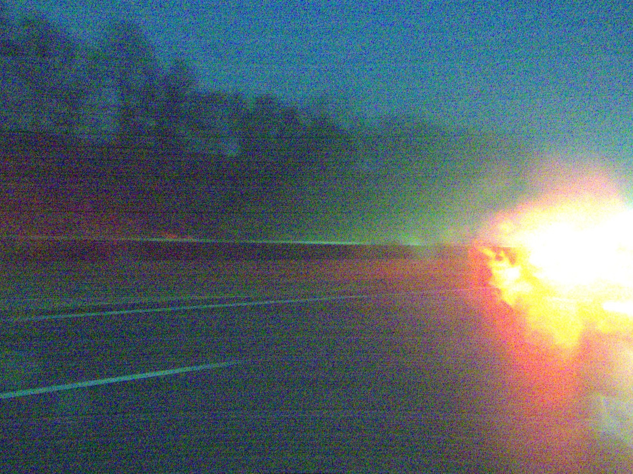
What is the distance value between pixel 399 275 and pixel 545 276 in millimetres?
7054

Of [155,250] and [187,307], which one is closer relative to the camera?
[187,307]

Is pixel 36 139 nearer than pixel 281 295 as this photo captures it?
No

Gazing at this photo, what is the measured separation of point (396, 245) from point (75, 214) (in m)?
27.7

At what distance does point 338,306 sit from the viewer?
8.42 meters

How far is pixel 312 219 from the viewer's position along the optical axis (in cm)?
4317

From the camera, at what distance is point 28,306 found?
7790 mm

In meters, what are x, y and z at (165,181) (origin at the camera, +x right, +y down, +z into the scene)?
(-15.14, -5.41, 38.74)

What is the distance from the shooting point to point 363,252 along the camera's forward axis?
1251 cm

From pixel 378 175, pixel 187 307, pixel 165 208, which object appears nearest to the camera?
pixel 187 307

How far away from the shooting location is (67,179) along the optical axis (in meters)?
32.6

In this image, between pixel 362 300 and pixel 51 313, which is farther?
pixel 362 300

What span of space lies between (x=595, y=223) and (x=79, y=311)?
8.75 metres

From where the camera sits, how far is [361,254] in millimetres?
12479

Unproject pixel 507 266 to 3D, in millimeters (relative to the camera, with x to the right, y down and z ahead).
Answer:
(5422, 803, 11225)

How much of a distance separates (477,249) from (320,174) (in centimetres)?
3638

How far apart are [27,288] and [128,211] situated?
2741cm

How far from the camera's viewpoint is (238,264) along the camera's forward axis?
33.9 feet

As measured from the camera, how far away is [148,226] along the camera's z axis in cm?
3344

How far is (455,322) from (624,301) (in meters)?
2.58

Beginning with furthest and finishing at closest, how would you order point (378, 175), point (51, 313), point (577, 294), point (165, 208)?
1. point (378, 175)
2. point (165, 208)
3. point (51, 313)
4. point (577, 294)

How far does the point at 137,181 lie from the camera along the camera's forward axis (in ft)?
117

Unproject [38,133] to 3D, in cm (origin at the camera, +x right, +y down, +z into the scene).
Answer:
(-2812, -1005, 3877)
